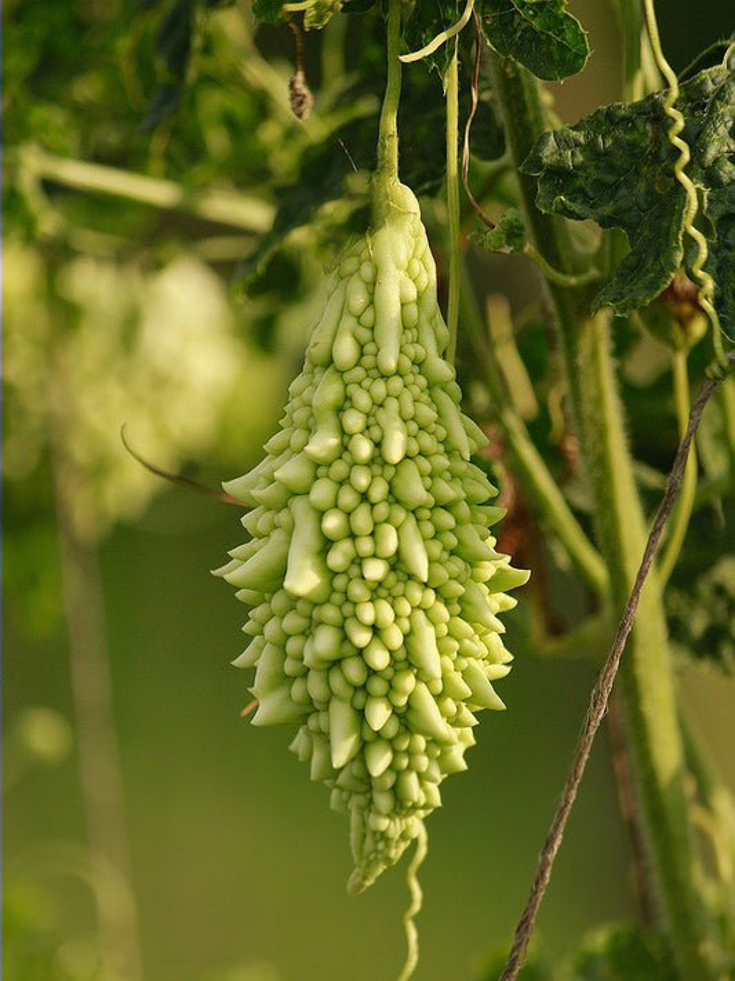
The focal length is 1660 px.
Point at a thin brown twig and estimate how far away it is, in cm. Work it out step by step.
Position in the image: (468, 124)
Endpoints: (476, 14), (479, 215)
Size in the image = √((479 − 476)² + (215 − 14)²) = 201 px
Physical size ≈ 4.1 cm
Depth = focal length × physical size ÷ size in the image = 1660 × 4.1 ÷ 201 = 33.9 cm
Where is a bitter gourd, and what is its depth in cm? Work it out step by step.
Position in the image: (373, 551)
Endpoints: (361, 887), (384, 186)
Size in the image = √((384 − 361)² + (887 − 186)²) = 701 px
Physical size ≈ 13.5 cm
Depth = focal length × physical size ÷ size in the image = 1660 × 13.5 ÷ 701 = 32.0 cm
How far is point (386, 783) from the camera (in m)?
0.318
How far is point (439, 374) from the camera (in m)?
0.320
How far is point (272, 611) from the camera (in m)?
0.322
